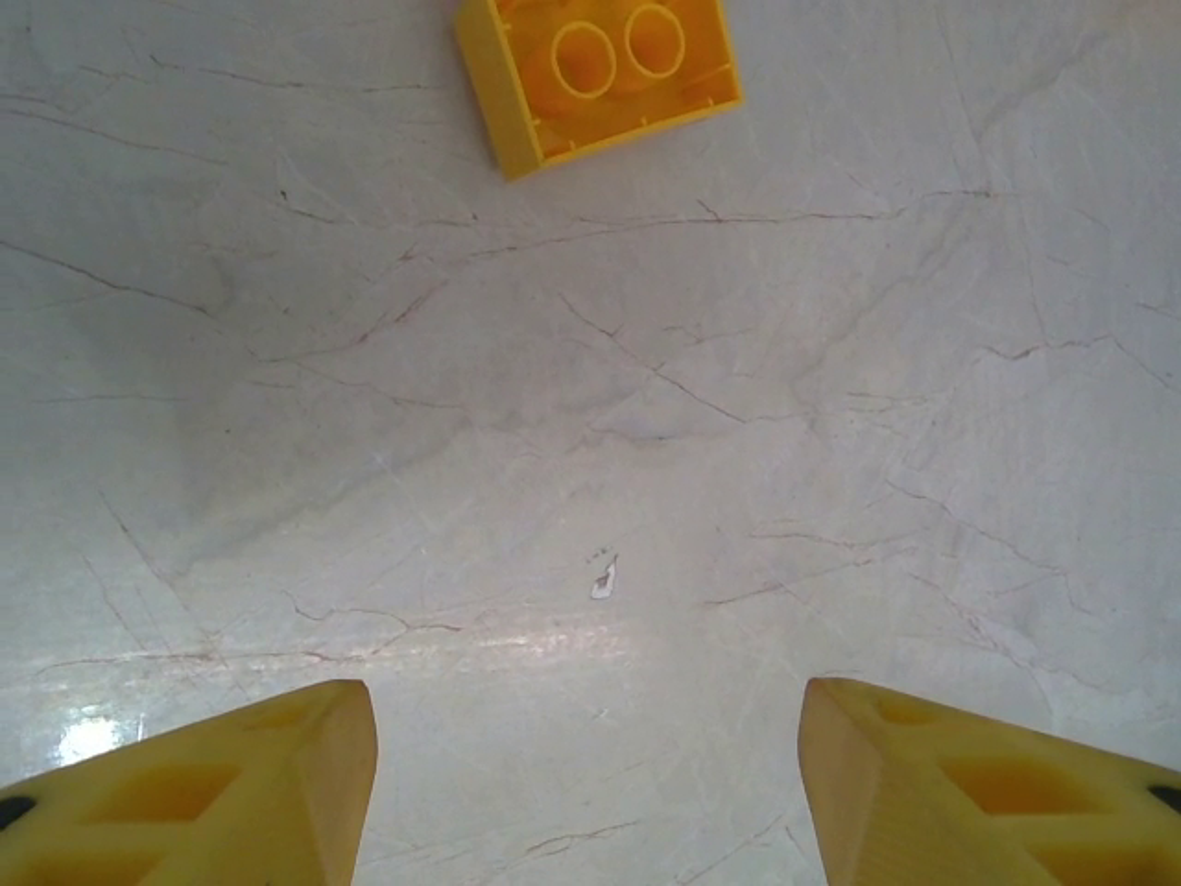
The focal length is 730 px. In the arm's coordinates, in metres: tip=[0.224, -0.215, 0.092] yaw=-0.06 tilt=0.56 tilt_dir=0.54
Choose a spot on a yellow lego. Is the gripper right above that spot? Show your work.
Yellow lego: pixel (576, 78)
Going straight down, the gripper lands at: (425, 561)
Error right in the picture ≈ 0.026 m
Error up in the picture ≈ 0.097 m
Picture right, in the arm's axes = (cos(yaw), sin(yaw)) = (cos(-0.06), sin(-0.06)) = (0.998, -0.060)
Picture up, in the arm's axes = (-sin(yaw), cos(yaw)) = (0.060, 0.998)
Move = error right × picture right + error up × picture up = 0.026 × (0.998, -0.060) + 0.097 × (0.060, 0.998) = (0.032, 0.095) m
Goal = tip + move = (0.224, -0.215) + (0.032, 0.095) = (0.256, -0.120) m
Distance to move = √(0.032² + 0.095²) = 0.100 m
Lined up (within 0.02 m)? 0.100 ≥ 0.02, so no
